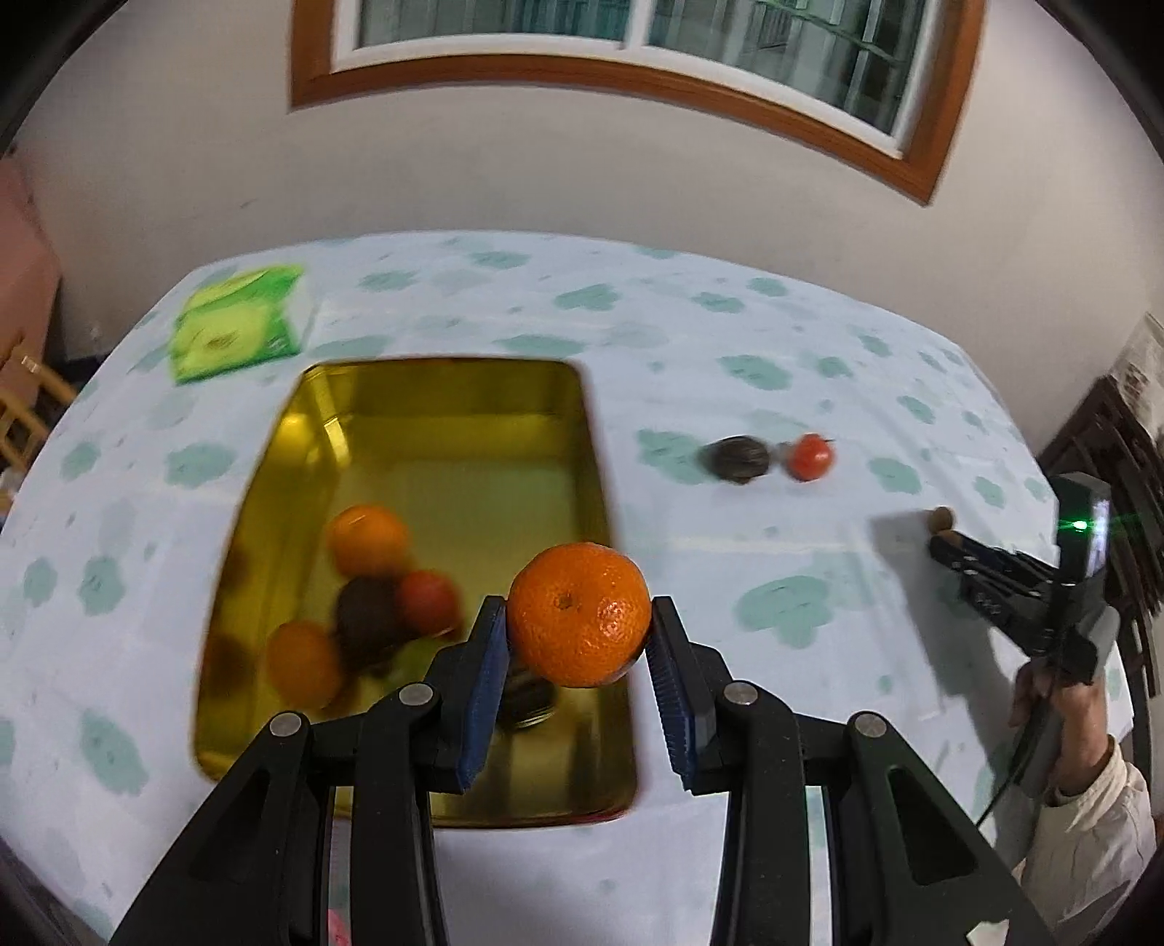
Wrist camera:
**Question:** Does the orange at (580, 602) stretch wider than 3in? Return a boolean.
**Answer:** false

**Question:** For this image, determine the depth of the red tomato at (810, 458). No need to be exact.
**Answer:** Around 0.28m.

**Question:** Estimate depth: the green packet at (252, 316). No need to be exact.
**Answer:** The depth is 0.27m.

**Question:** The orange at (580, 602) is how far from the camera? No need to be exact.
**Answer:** It's roughly 0.10m from the lens.

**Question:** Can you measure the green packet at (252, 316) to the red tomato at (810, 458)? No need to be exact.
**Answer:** Somewhere around 0.43m.

